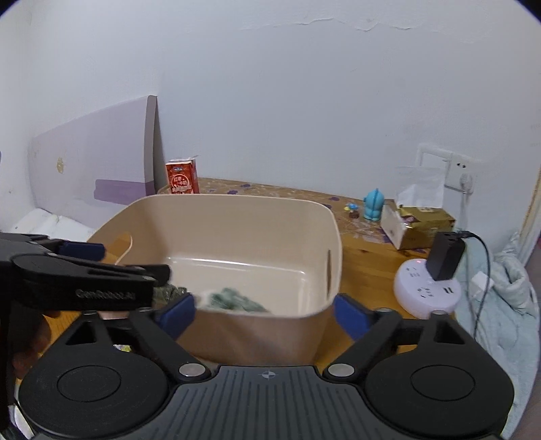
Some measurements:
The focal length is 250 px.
How far away does the point at (161, 192) sit from the point where this was shot? No need to be exact. Roughly 70 centimetres from the viewpoint.
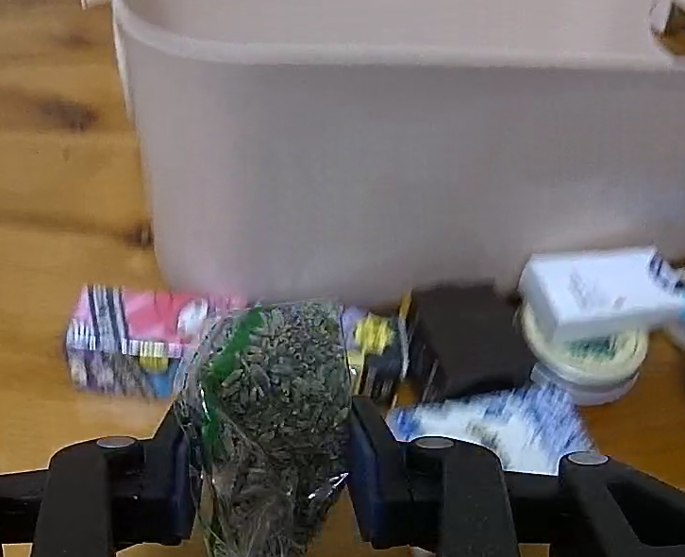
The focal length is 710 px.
How far away does the point at (484, 427) sit from the point where this was shot? No need to be exact. Roughly 22 centimetres from the viewpoint.
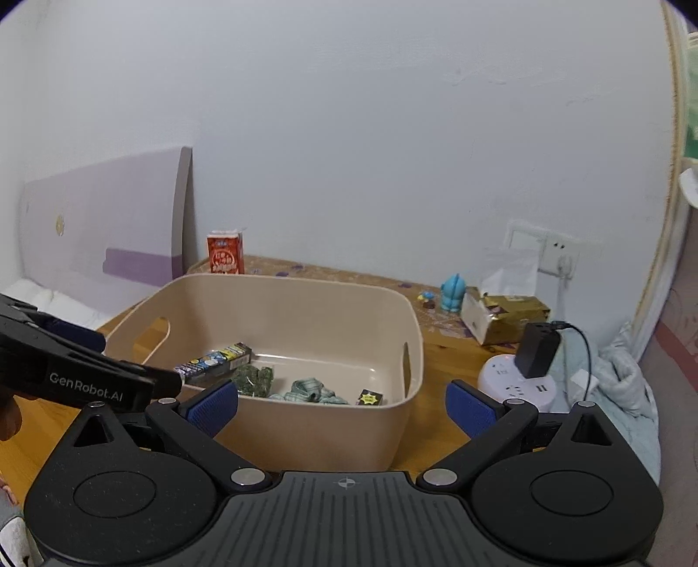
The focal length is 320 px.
How far away does the point at (316, 356) sit from the point where this was shot? No need to be exact. Roughly 43 centimetres from the viewpoint.
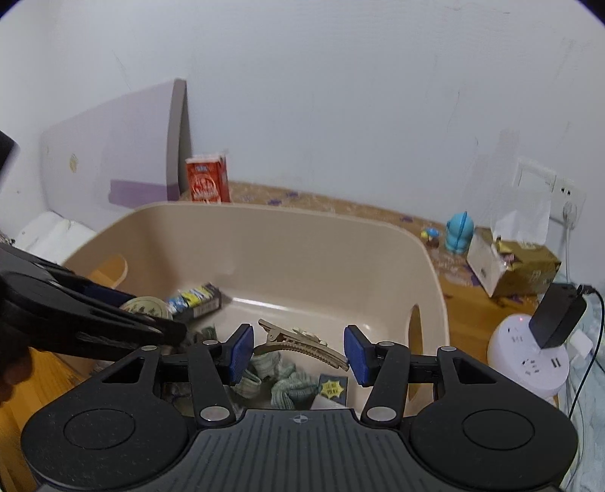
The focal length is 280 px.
How far away does the point at (241, 281) sit from the point where this was shot? No need to be exact. Roughly 31 centimetres from the viewpoint.
